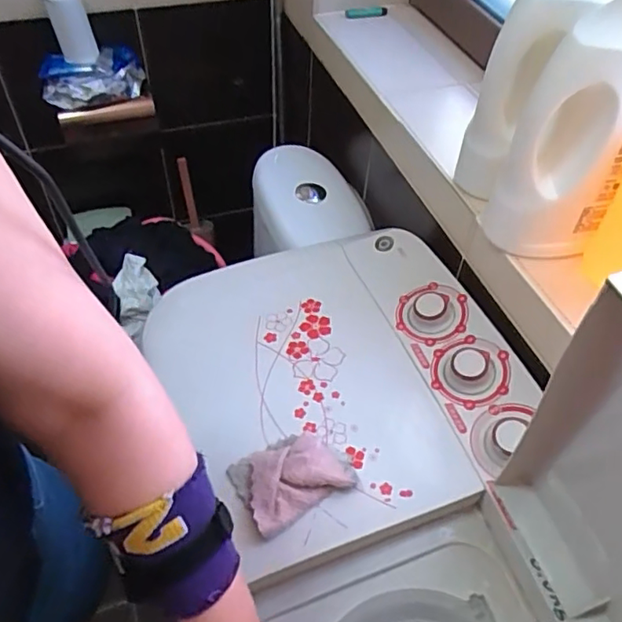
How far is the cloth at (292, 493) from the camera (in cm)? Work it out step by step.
Endpoints: (246, 509), (342, 454)
Real span: about 11.3 cm
Span in the image = sqrt((342 - 246)^2 + (509 - 454)^2) = 111 px
Focal length: about 580 px
Depth = focal length * real span / span in the image = 580 * 11.3 / 111 = 59.0 cm
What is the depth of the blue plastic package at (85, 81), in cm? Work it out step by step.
Endpoints: (41, 86), (144, 73)
Real span: about 23.2 cm
Span in the image = sqrt((144 - 41)^2 + (86 - 73)^2) = 104 px
Depth = focal length * real span / span in the image = 580 * 23.2 / 104 = 129.4 cm
